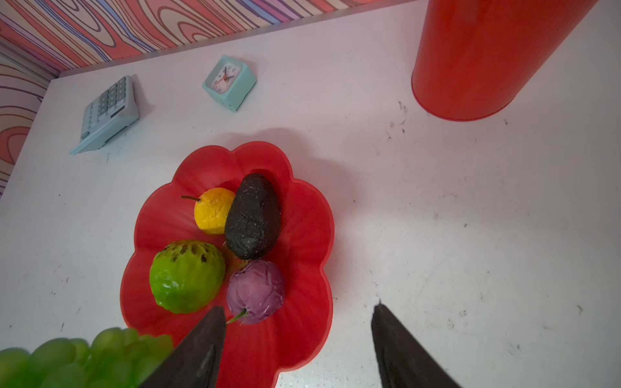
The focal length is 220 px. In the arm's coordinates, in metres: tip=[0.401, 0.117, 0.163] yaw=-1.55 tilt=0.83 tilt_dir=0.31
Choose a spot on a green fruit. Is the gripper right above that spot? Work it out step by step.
Green fruit: at (186, 276)
Where the gripper would land: (331, 294)
Gap right in the picture ≈ -0.138 m
Gap up in the picture ≈ 0.013 m
Picture right, in the arm's axes = (cos(yaw), sin(yaw)) = (cos(-1.55), sin(-1.55)) = (0.021, -1.000)
Picture up, in the arm's axes = (-sin(yaw), cos(yaw)) = (1.000, 0.021)
Move = gap right × picture right + gap up × picture up = -0.138 × (0.021, -1.000) + 0.013 × (1.000, 0.021) = (0.010, 0.138) m
Target = tip + move = (0.401, 0.117) + (0.010, 0.138) = (0.411, 0.255) m
Length of the move = √(0.010² + 0.138²) = 0.138 m
Lined up (within 0.02 m)? 0.138 ≥ 0.02, so no
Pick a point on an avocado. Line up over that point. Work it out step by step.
Avocado: at (253, 220)
Where the gripper would land: (331, 294)
Gap right in the picture ≈ -0.075 m
Gap up in the picture ≈ 0.063 m
Picture right, in the arm's axes = (cos(yaw), sin(yaw)) = (cos(-1.55), sin(-1.55)) = (0.021, -1.000)
Picture up, in the arm's axes = (-sin(yaw), cos(yaw)) = (1.000, 0.021)
Move = gap right × picture right + gap up × picture up = -0.075 × (0.021, -1.000) + 0.063 × (1.000, 0.021) = (0.061, 0.076) m
Target = tip + move = (0.401, 0.117) + (0.061, 0.076) = (0.462, 0.193) m
Length of the move = √(0.061² + 0.076²) = 0.097 m
Lined up already (within 0.02 m)? 0.097 ≥ 0.02, so no
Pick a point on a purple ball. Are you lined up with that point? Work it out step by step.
Purple ball: at (255, 293)
Where the gripper would land: (331, 294)
Gap right in the picture ≈ -0.069 m
Gap up in the picture ≈ -0.001 m
Picture right, in the arm's axes = (cos(yaw), sin(yaw)) = (cos(-1.55), sin(-1.55)) = (0.021, -1.000)
Picture up, in the arm's axes = (-sin(yaw), cos(yaw)) = (1.000, 0.021)
Move = gap right × picture right + gap up × picture up = -0.069 × (0.021, -1.000) + (-0.001) × (1.000, 0.021) = (-0.002, 0.069) m
Target = tip + move = (0.401, 0.117) + (-0.002, 0.069) = (0.399, 0.186) m
Length of the move = √((-0.002)² + 0.069²) = 0.069 m
Lined up (within 0.02 m)? 0.069 ≥ 0.02, so no
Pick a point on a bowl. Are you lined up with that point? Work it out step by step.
Bowl: at (268, 348)
Where the gripper would land: (331, 294)
Gap right in the picture ≈ -0.068 m
Gap up in the picture ≈ -0.050 m
Picture right, in the arm's axes = (cos(yaw), sin(yaw)) = (cos(-1.55), sin(-1.55)) = (0.021, -1.000)
Picture up, in the arm's axes = (-sin(yaw), cos(yaw)) = (1.000, 0.021)
Move = gap right × picture right + gap up × picture up = -0.068 × (0.021, -1.000) + (-0.050) × (1.000, 0.021) = (-0.051, 0.067) m
Target = tip + move = (0.401, 0.117) + (-0.051, 0.067) = (0.350, 0.184) m
Length of the move = √((-0.051)² + 0.067²) = 0.084 m
Lined up (within 0.02 m)? 0.084 ≥ 0.02, so no
